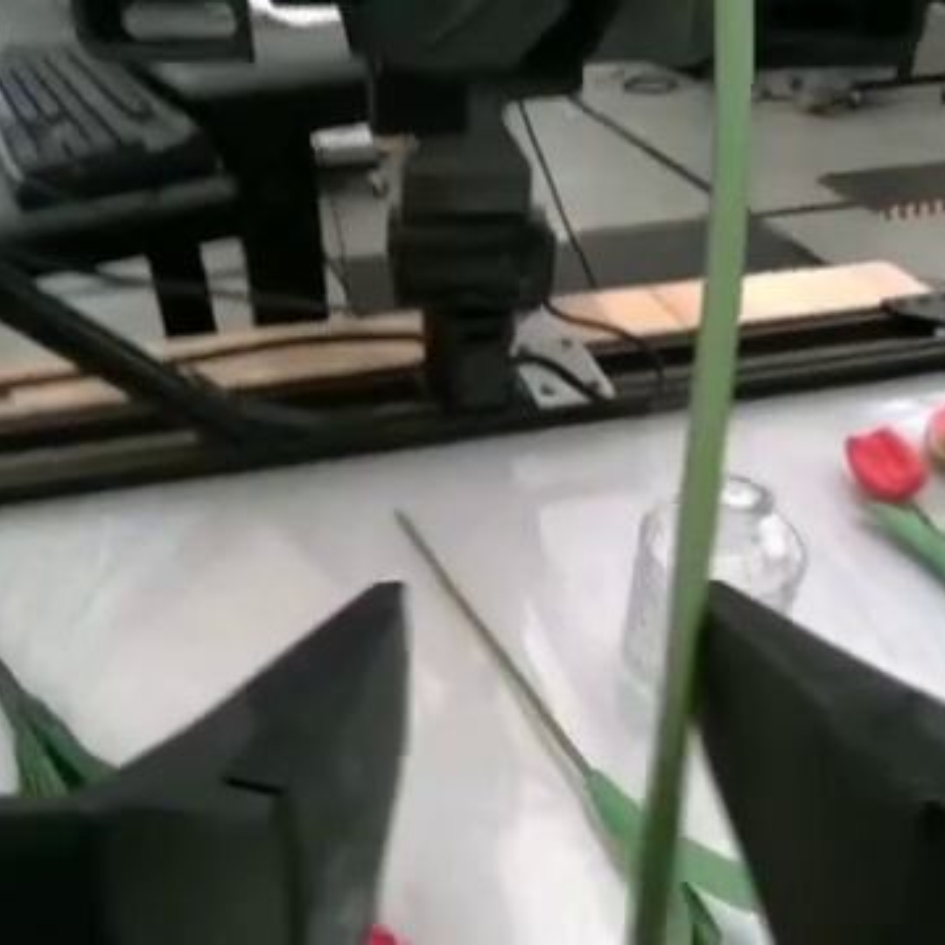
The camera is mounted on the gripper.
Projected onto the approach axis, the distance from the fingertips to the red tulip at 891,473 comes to thirty-four centimetres.
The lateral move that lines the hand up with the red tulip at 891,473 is twenty-two centimetres to the right.
